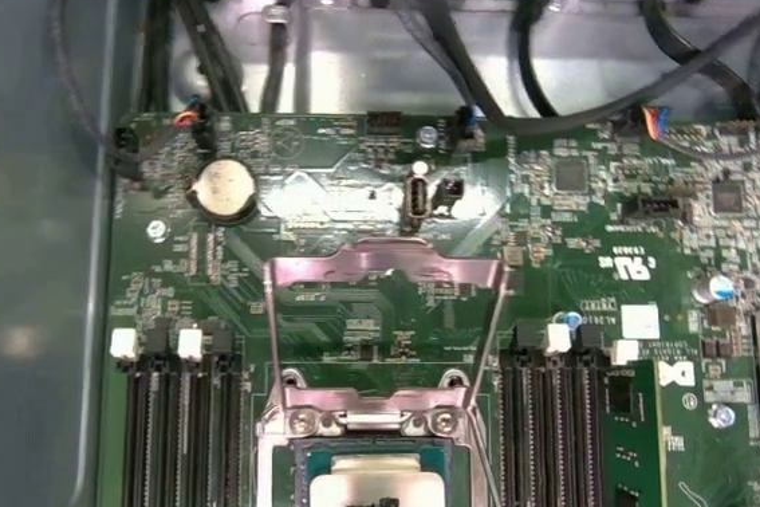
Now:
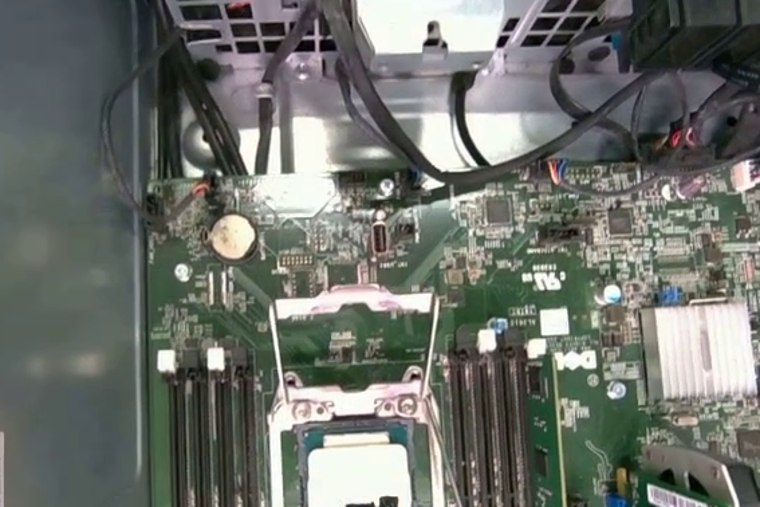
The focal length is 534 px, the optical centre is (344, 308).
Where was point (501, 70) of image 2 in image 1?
[576, 7]
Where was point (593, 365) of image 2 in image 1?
[690, 381]
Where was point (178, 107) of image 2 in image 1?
[170, 32]
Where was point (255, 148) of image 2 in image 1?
[262, 86]
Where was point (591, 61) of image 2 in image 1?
[687, 3]
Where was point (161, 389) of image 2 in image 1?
[118, 383]
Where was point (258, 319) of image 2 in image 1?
[251, 297]
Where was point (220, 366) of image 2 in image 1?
[196, 354]
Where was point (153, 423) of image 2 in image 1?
[105, 426]
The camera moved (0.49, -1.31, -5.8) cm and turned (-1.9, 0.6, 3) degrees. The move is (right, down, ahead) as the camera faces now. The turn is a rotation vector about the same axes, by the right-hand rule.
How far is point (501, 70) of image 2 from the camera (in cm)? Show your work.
Same point in image 1: (576, 7)
Lens distortion: small
Without the rotation = (576, 7) rotated by (1.9, -0.6, -3) degrees = (557, -27)
Disparity in y = -27 - 70 = -97 px
Pixels from centre = -27 - 308 = -335 px
Depth = (focal length * move down - pixels from centre * move ahead) / disparity = (534 * (-1.31) - (-335) * (-5.8)) / (-97) = (-699.54 - 1943) / (-97) = -2642.54 / (-97) = 27.2 cm
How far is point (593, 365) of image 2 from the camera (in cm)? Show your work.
Same point in image 1: (690, 381)
Lens distortion: small
Without the rotation = (690, 381) rotated by (1.9, -0.6, -3) degrees = (684, 345)
Disparity in x = 684 - 593 = 91 px
Pixels from centre = 684 - 344 = 340 px
Depth = (focal length * move right - pixels from centre * move ahead) / disparity = (534 * 0.49 - 340 * (-5.8)) / 91 = (261.66 - (-1972)) / 91 = 2233.66 / 91 = 24.5 cm
